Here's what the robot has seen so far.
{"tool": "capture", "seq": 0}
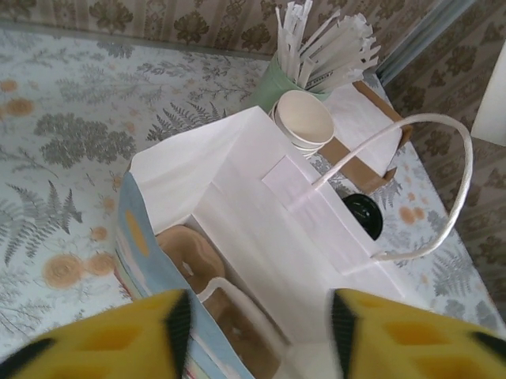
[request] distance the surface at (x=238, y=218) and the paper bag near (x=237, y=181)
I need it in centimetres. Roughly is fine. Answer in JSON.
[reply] {"estimate_cm": 5}
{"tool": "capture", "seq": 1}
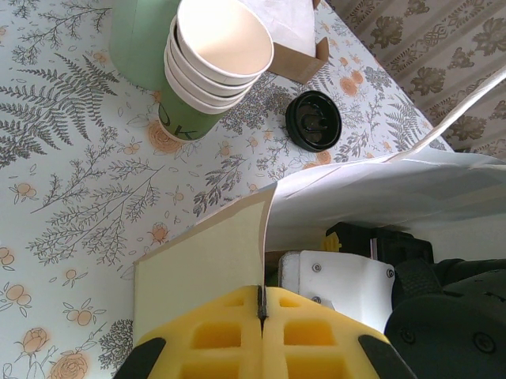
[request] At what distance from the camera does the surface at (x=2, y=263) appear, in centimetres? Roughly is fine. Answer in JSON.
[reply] {"estimate_cm": 27}
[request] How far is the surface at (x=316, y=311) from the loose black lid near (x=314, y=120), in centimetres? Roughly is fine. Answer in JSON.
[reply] {"estimate_cm": 43}
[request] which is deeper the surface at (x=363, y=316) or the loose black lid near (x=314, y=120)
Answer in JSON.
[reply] {"estimate": "loose black lid near (x=314, y=120)"}
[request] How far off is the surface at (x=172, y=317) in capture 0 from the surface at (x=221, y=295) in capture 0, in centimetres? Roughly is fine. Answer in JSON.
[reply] {"estimate_cm": 34}
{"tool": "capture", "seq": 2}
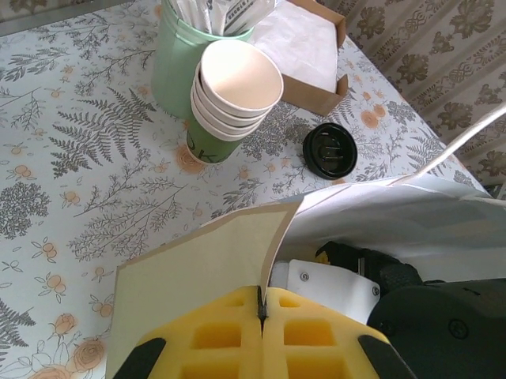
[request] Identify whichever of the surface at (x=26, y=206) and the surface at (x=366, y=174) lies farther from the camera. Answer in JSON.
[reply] {"estimate": "surface at (x=366, y=174)"}
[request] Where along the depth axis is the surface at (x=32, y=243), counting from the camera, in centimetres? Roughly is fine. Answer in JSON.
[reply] {"estimate_cm": 33}
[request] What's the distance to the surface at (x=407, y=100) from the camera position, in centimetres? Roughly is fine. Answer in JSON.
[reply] {"estimate_cm": 74}
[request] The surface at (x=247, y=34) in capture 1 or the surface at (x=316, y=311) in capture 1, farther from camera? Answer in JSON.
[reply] {"estimate": "surface at (x=247, y=34) in capture 1"}
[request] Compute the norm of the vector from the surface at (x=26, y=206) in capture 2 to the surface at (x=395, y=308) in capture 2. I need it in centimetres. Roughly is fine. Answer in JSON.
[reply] {"estimate_cm": 38}
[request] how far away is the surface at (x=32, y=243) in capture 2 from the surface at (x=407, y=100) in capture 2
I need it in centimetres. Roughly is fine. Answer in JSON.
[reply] {"estimate_cm": 78}
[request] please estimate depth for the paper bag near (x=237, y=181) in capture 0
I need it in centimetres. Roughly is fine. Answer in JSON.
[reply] {"estimate_cm": 28}
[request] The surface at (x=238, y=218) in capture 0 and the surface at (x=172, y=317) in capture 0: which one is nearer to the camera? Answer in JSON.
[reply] {"estimate": "surface at (x=172, y=317) in capture 0"}
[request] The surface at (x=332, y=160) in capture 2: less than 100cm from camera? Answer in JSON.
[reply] {"estimate": true}
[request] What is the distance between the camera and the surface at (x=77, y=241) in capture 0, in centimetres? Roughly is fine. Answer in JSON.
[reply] {"estimate_cm": 38}
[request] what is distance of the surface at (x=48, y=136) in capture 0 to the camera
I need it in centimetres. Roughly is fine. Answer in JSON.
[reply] {"estimate_cm": 42}
